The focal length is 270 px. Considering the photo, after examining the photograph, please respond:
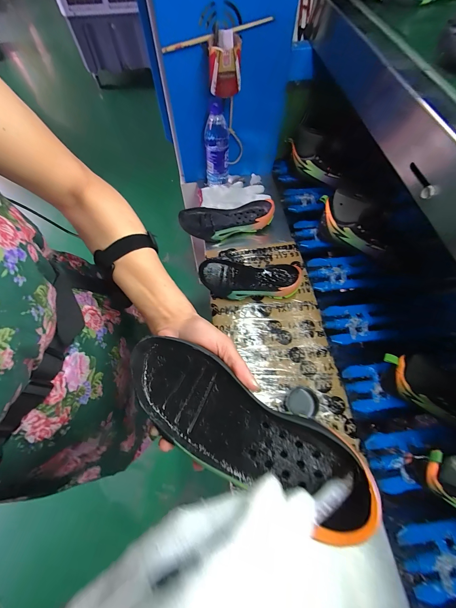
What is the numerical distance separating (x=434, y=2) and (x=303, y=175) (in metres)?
0.404

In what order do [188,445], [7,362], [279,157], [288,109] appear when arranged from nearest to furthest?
[7,362] → [188,445] → [288,109] → [279,157]

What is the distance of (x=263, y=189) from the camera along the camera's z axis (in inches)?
30.85

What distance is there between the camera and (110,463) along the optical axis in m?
0.515

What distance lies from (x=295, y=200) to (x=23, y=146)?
2.375ft

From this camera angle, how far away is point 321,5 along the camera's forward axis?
515mm

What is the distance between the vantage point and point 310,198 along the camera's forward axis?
80.8 cm

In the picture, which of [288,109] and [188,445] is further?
[288,109]

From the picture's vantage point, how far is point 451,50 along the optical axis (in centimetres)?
34.9

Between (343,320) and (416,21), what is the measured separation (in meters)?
0.590

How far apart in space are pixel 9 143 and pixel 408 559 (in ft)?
2.540

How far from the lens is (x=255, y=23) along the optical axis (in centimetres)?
51.5

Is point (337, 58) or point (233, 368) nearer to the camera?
point (233, 368)

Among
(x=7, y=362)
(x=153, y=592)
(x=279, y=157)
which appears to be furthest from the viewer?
(x=279, y=157)

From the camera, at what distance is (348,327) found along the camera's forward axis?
0.628 m

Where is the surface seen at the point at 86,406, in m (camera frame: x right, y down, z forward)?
(-0.174, 0.126, 0.327)

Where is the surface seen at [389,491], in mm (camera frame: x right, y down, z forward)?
(294, 339, 503)

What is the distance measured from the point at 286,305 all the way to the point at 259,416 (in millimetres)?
397

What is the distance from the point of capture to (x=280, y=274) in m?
0.630

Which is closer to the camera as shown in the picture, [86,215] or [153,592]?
[153,592]

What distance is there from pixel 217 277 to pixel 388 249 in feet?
1.354

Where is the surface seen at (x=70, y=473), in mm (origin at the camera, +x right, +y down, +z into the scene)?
(-227, 244, 385)

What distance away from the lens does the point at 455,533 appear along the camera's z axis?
47.2cm
